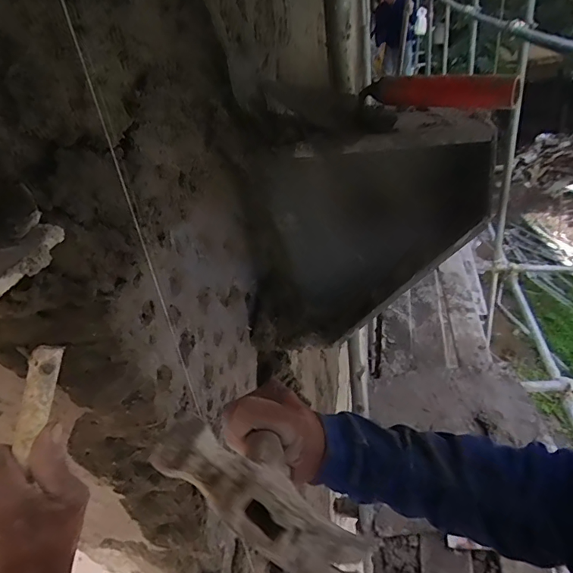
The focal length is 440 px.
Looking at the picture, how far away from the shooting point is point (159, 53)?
46.3cm

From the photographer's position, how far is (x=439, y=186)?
0.526 metres

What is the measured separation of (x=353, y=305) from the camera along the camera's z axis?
707mm

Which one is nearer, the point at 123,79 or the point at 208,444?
the point at 208,444

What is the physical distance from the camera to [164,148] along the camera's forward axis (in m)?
0.451

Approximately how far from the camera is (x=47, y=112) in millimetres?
343

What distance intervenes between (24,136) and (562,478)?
507 millimetres

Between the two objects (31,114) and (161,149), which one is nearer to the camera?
(31,114)

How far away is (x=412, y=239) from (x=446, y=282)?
186.2cm

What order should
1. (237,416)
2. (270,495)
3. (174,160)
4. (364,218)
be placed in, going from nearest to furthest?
(270,495) → (237,416) → (174,160) → (364,218)

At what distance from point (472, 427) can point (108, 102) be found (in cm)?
159.9

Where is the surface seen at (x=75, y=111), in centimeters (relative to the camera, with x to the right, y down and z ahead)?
(-17.0, -14.1, 35.6)

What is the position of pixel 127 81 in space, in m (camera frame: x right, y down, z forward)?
(-0.151, -0.195, 0.421)

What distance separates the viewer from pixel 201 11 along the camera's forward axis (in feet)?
1.586

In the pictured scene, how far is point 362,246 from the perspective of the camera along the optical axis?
25.29 inches

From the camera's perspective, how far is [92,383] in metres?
0.385

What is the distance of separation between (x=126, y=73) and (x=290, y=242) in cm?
33.0

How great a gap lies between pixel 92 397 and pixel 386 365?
1.712 m

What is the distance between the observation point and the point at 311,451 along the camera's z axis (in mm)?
338

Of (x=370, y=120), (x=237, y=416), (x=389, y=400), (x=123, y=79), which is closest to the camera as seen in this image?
(x=237, y=416)

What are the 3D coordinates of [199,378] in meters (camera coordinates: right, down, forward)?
(-0.100, 0.106, 0.510)

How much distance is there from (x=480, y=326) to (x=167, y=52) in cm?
188.9

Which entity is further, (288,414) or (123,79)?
(123,79)
